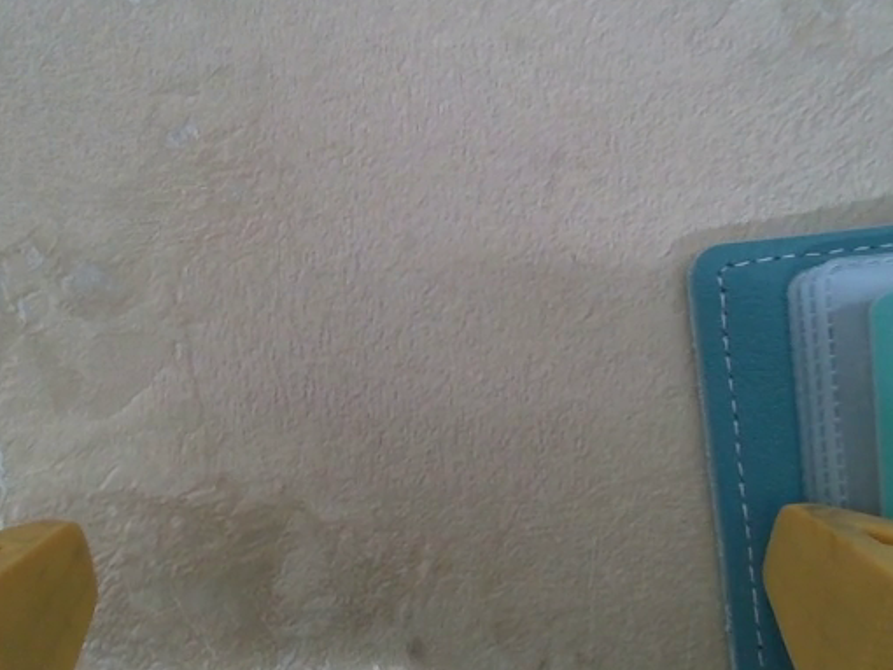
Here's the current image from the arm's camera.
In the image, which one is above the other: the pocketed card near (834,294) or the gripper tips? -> the pocketed card near (834,294)
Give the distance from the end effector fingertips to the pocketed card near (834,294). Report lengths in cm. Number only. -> 6.4
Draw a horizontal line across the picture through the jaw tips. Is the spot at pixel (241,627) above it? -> no
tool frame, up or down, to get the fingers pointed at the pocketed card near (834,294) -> up
